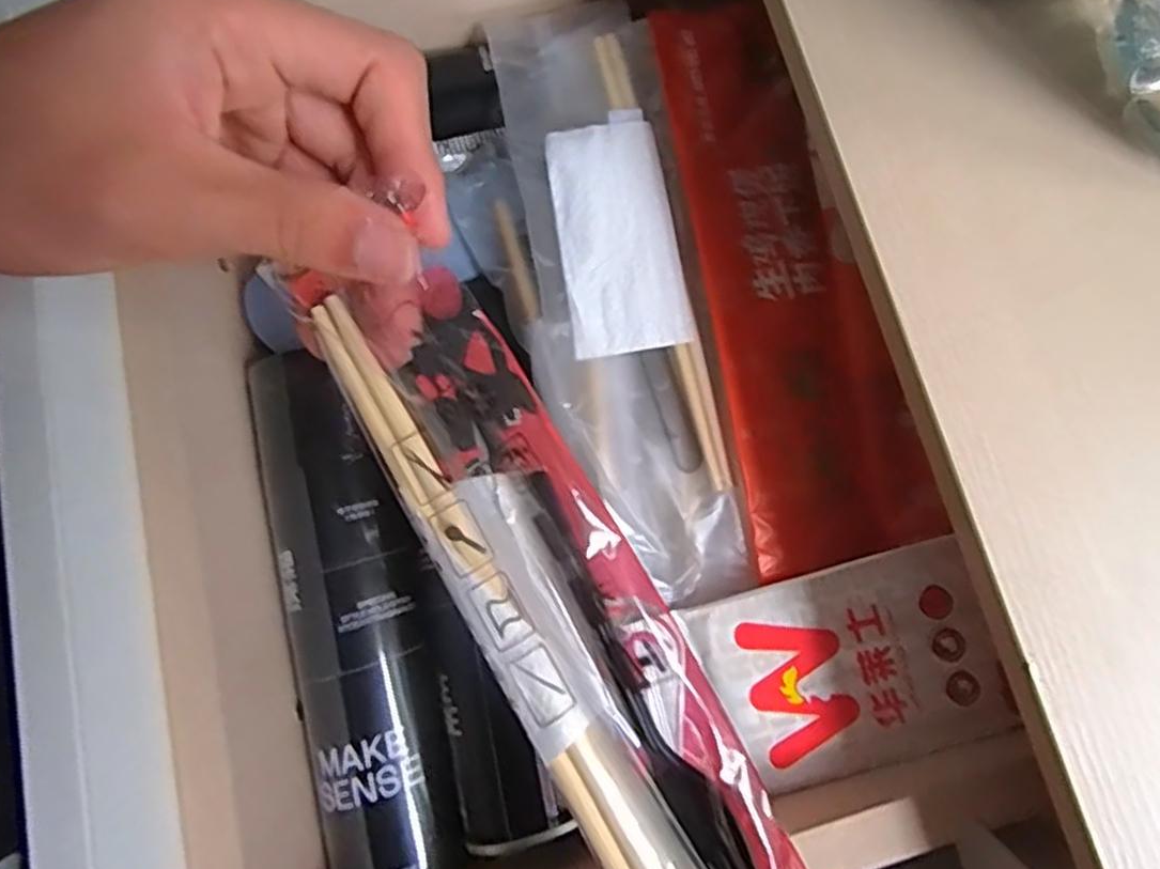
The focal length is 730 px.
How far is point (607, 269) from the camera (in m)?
0.276
